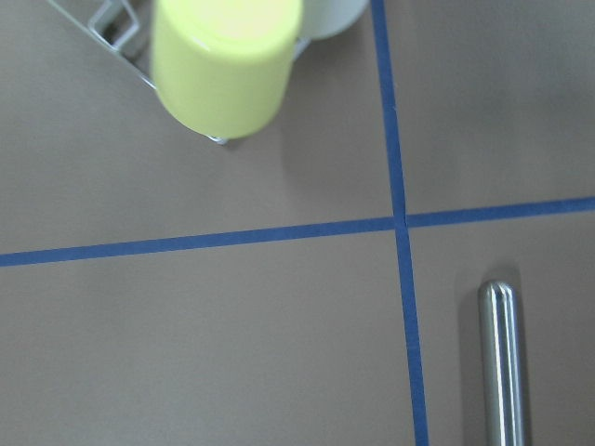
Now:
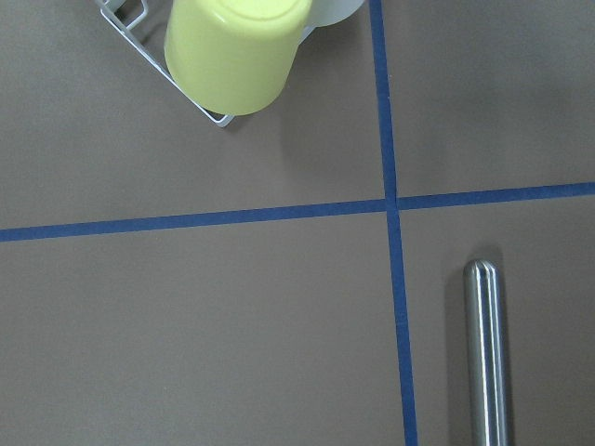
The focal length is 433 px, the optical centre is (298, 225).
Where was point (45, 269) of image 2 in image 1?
[45, 295]
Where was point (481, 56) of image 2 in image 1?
[494, 60]
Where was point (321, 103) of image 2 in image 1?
[323, 116]
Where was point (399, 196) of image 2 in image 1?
[408, 213]
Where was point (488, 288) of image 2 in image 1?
[505, 311]
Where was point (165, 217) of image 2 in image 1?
[165, 240]
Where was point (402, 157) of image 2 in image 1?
[410, 171]
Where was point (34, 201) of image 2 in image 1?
[32, 225]
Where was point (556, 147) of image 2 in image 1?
[577, 157]
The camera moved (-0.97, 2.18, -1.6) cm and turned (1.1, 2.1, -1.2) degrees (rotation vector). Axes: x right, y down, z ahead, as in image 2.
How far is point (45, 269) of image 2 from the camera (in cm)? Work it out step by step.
Match in image 1: (45, 295)
Lens distortion: small
Without the rotation = (45, 295) rotated by (-1.1, -2.1, 1.2) degrees = (21, 300)
Shift in y = 300 - 269 = 31 px
Pixels from centre = 300 - 225 = 75 px
Depth = (focal length · move down - pixels from centre · move ahead) / shift = (433 · 2.18 - 75 · (-1.6)) / 31 = (943.94 - (-120)) / 31 = 1063.94 / 31 = 34.3 cm
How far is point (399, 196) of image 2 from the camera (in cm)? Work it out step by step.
Match in image 1: (408, 213)
Lens distortion: small
Without the rotation = (408, 213) rotated by (-1.1, -2.1, 1.2) degrees = (391, 224)
Shift in y = 224 - 196 = 28 px
Pixels from centre = 224 - 225 = -1 px
Depth = (focal length · move down - pixels from centre · move ahead) / shift = (433 · 2.18 - (-1) · (-1.6)) / 28 = (943.94 - 1.6) / 28 = 942.34 / 28 = 33.7 cm
